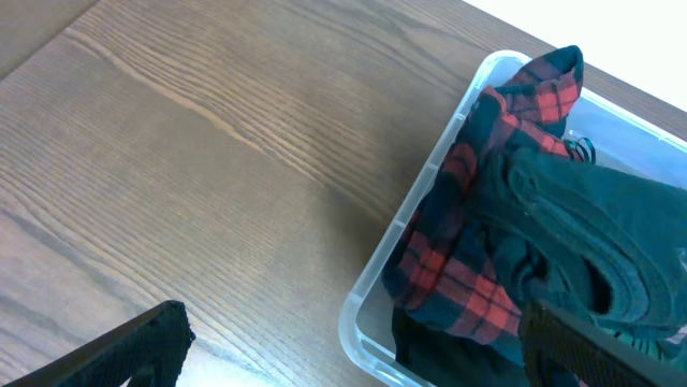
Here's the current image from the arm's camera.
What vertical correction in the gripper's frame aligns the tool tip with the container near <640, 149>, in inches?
0.9 down
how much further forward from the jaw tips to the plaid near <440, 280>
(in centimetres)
11.8
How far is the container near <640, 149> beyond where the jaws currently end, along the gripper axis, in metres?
0.209
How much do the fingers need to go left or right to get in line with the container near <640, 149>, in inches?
9.8 to the right
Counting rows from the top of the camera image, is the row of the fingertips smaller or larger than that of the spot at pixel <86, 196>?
larger
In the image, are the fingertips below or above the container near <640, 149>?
below
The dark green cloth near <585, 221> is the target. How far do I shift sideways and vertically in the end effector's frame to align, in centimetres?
14.8 to the right / 3.6 down
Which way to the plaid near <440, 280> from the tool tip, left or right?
right
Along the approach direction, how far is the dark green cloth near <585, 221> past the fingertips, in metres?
0.113
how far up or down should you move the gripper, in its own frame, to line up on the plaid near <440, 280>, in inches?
3.4 down
